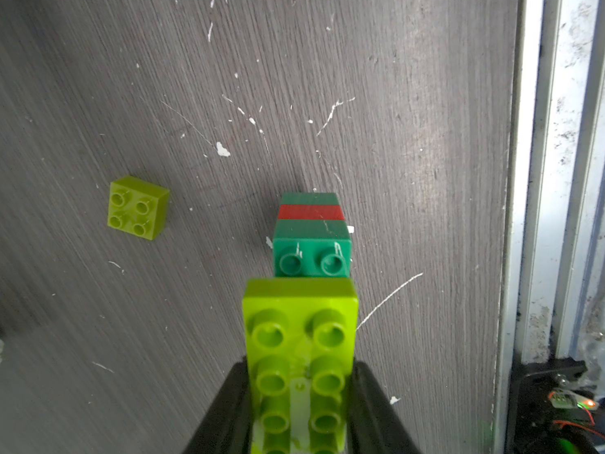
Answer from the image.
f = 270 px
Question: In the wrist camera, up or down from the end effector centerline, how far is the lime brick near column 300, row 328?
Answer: 0.035 m up

